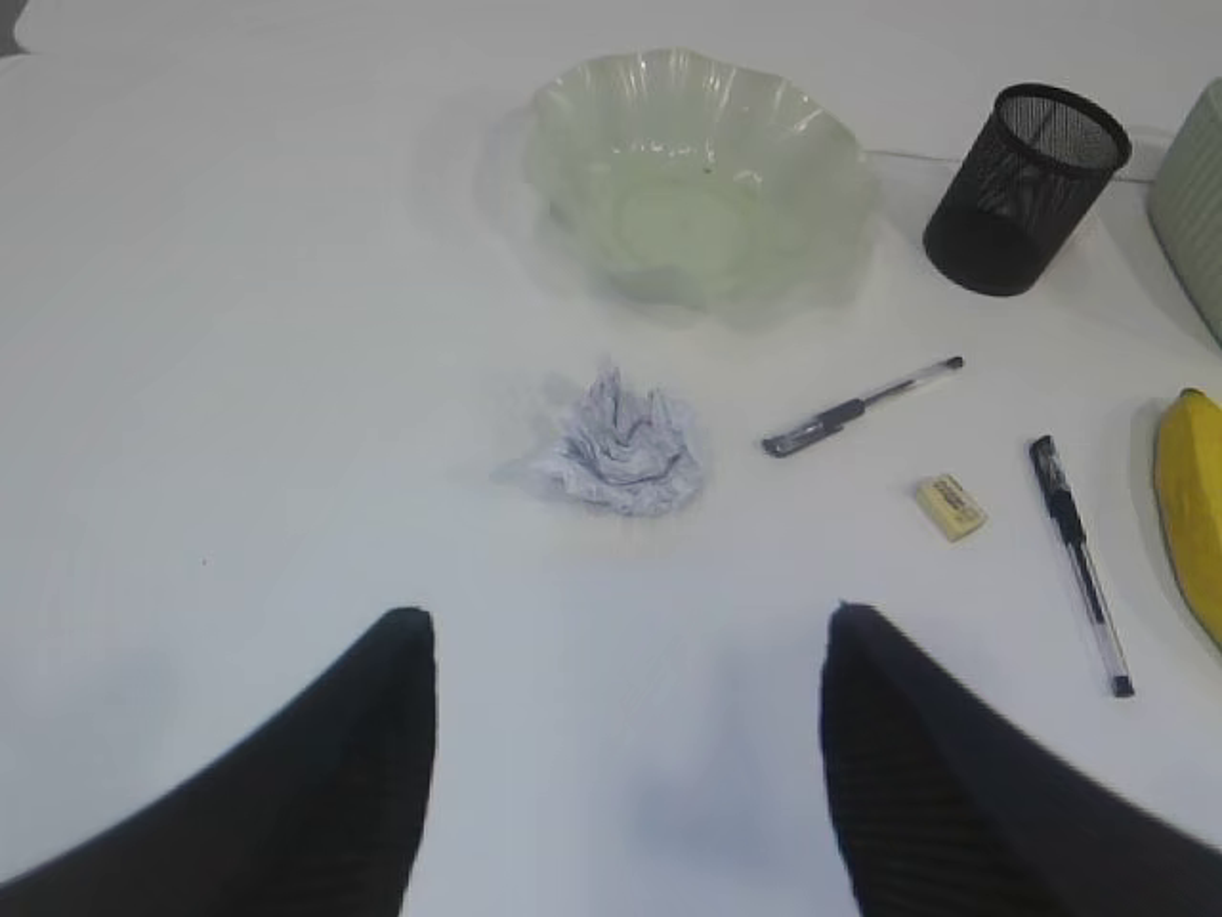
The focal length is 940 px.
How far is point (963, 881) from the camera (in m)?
0.079
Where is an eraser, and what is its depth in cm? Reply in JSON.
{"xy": [948, 505], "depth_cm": 48.5}
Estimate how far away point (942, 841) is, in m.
0.084
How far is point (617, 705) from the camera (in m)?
0.406
